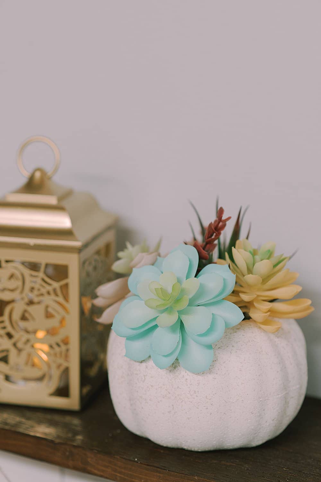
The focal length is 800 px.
Input: How long is the white pumpkin located at 214,393 (centimetres)?
Output: Approximately 14.7 centimetres
Input: Grasp planning: width of the artificial succulent arrangement (centimetres)?
Output: Approximately 15.2 centimetres
Input: I'd like to know the width of the pale blue succulent leaf located at 194,354. Report lengths in centimetres.
Output: Approximately 2.6 centimetres
Input: How wide does the blue succulent located at 177,311 measure (centimetres)?
Output: Approximately 9.9 centimetres
Input: depth from camera for the white pumpkin located at 214,393
Report lengths in centimetres.
Output: Approximately 58.9 centimetres
